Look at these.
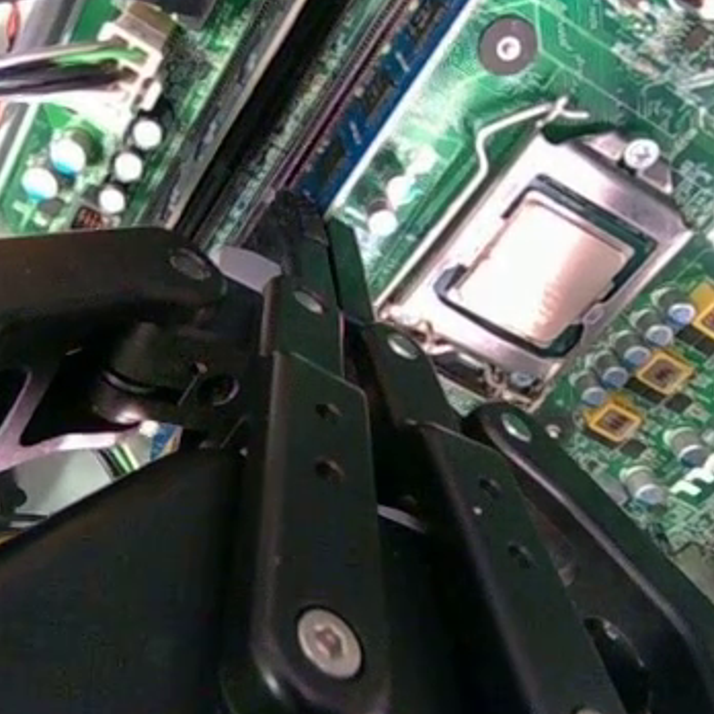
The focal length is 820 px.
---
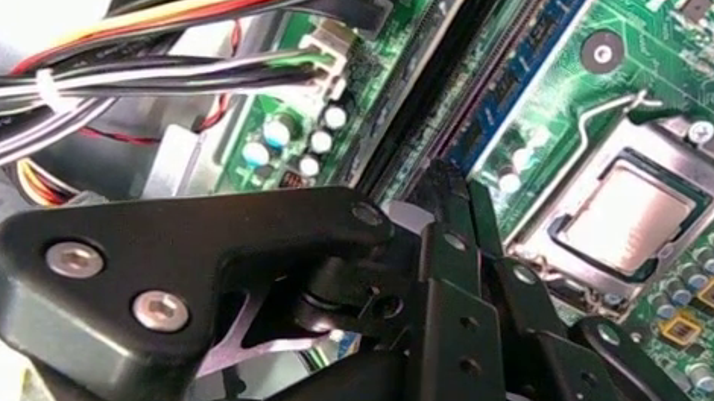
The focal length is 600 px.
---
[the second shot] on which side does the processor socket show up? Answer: right
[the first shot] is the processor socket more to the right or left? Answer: right
